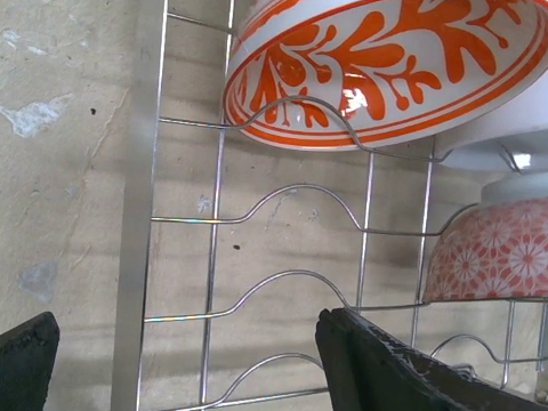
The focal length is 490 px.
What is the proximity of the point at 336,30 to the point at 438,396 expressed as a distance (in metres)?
0.171

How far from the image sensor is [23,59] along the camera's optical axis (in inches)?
7.71

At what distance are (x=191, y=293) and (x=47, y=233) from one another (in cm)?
7.6

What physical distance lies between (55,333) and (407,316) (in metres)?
0.247

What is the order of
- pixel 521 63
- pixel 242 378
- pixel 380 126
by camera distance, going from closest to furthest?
1. pixel 521 63
2. pixel 380 126
3. pixel 242 378

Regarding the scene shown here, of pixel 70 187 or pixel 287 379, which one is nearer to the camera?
pixel 70 187

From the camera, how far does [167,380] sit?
9.30 inches

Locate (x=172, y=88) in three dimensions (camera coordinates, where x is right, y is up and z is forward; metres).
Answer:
(-0.049, 0.055, 0.233)

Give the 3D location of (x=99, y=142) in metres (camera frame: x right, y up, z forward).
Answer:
(-0.078, 0.028, 0.214)

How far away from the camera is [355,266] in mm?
301

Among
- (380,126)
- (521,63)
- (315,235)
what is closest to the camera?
(521,63)

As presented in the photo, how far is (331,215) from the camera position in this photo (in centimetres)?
28.9

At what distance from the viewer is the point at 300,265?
27.8 cm

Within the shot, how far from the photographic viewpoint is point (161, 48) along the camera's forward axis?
215 millimetres

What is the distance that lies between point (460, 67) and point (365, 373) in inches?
5.71

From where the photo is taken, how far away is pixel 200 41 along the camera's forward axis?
0.786 feet

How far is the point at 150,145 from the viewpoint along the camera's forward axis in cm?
21.3

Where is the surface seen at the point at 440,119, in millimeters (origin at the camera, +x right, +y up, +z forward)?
(71, 37, 223)

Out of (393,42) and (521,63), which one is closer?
(521,63)

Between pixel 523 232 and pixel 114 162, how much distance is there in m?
0.179

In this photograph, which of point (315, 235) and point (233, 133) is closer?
point (233, 133)

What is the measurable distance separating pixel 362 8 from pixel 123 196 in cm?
13.0

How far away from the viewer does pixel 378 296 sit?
313 millimetres
